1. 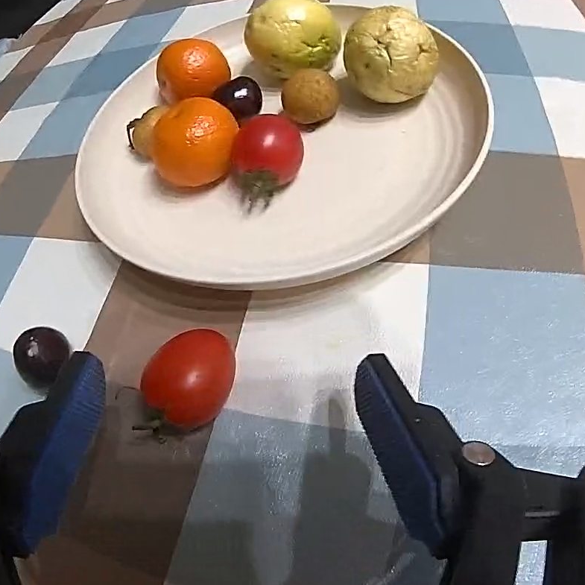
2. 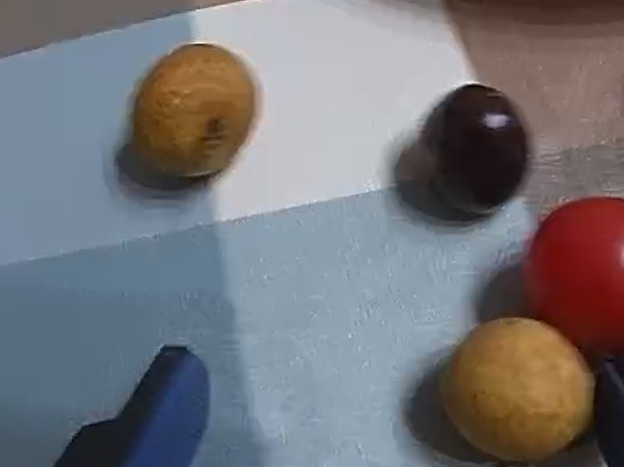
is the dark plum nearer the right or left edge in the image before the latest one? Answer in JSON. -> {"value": "left"}
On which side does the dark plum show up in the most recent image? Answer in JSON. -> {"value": "right"}
